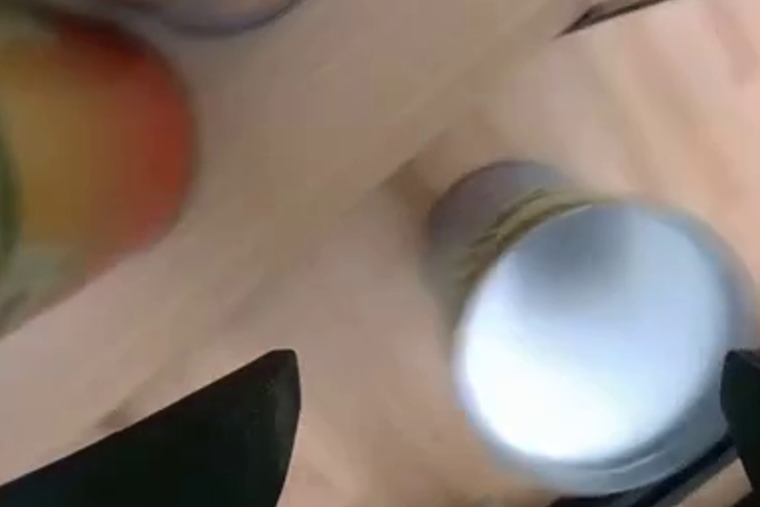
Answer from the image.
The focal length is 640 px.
what sideways move puts the gripper in line with the can located at x=594, y=349 in inches? Number only. Count right as positive.
=> 0.7
Determine if the end effector, advanced 3 inches along its pointing direction, would still be short of the can located at x=594, y=349.
=> Nope
